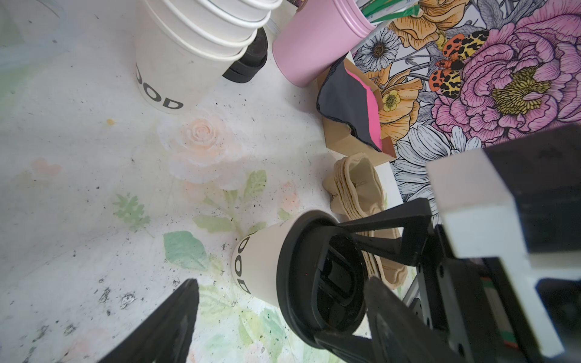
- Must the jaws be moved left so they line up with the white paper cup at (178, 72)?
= Yes.
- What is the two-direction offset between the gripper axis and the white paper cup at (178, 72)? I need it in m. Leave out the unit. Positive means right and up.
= (-0.092, 0.083)
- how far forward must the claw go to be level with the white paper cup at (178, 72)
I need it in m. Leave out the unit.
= 0.135
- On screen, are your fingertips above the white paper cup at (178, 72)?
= No.
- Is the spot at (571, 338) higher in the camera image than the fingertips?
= No.
